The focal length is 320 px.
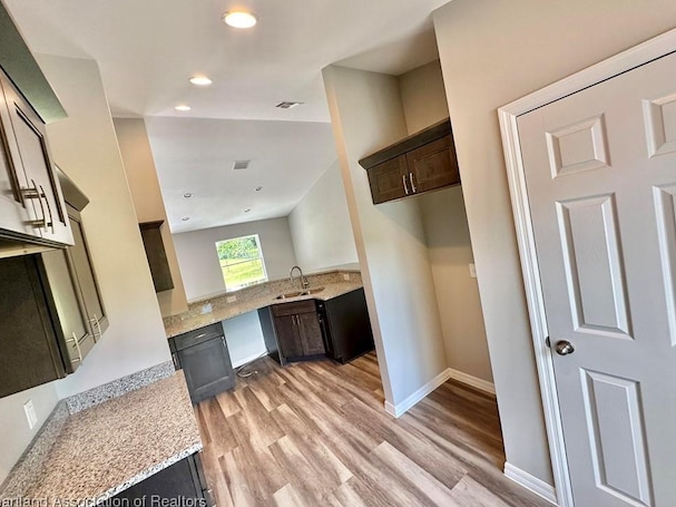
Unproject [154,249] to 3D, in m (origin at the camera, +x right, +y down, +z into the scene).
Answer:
(-1.78, -0.04, 3.11)

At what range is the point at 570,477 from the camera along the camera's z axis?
165 centimetres

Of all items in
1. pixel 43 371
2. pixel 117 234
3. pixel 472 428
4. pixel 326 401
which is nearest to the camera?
pixel 43 371

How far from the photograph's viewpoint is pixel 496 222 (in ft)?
5.59

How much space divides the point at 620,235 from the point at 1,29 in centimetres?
212

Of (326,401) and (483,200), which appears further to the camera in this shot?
(326,401)

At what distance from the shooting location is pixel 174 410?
170 centimetres

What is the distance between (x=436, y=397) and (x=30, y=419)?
8.86 ft

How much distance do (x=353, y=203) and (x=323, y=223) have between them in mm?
5327

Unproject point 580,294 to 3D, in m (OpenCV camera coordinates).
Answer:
(1.07, 0.18, 1.44)

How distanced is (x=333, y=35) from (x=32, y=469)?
260 cm

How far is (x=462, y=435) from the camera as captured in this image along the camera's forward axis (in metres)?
2.35

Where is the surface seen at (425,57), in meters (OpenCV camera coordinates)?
(0.67, -1.48, 2.43)

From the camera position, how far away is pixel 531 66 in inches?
56.0

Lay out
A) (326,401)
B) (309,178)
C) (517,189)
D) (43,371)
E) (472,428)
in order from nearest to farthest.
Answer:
(43,371)
(517,189)
(472,428)
(326,401)
(309,178)

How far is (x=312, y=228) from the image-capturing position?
8.33 metres

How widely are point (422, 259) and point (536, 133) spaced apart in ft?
5.18

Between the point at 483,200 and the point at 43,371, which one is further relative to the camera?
the point at 483,200

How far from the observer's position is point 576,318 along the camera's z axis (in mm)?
1478

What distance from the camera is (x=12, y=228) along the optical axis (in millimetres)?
736

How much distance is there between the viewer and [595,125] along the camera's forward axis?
1272 mm

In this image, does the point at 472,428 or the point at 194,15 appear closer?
the point at 194,15

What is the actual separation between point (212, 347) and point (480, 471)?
8.96ft
